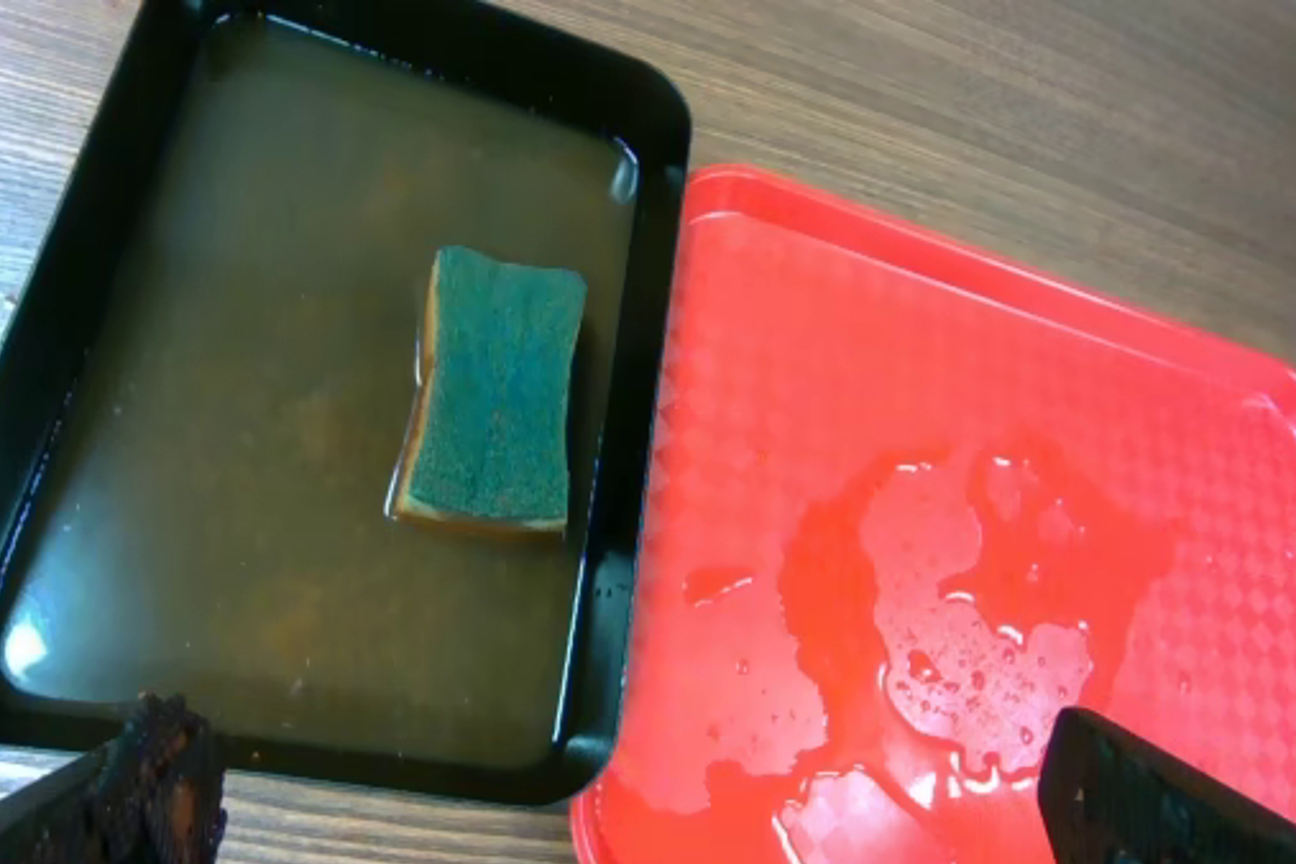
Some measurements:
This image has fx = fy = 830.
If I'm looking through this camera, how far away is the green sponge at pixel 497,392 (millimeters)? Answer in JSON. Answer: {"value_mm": 274}
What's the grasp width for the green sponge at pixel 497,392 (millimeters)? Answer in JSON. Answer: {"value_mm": 52}
